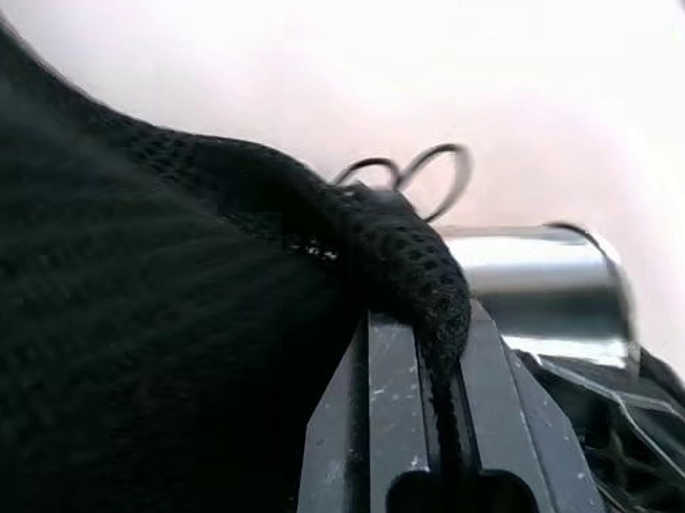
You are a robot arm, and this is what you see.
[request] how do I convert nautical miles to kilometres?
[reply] Multiply the nautical miles by 1.852 to get kilometres.
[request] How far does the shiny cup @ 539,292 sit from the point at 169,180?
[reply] 7.9 cm.
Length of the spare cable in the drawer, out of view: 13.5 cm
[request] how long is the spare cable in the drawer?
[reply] 13.5 cm
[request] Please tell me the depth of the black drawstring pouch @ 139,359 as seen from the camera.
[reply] 7.1 cm.
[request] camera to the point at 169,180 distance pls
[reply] 10.7 cm.
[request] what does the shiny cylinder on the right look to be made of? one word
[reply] Metal
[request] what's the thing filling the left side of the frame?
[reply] Black mesh-like fabric
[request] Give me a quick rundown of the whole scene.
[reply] A grey gripper is pinching the edge of a dark mesh fabric item, with a thin looped cord sticking up behind it. A shiny silver cylinder lies to the right, with some dark, glossy material below it. The background is a plain, bright pale surface.
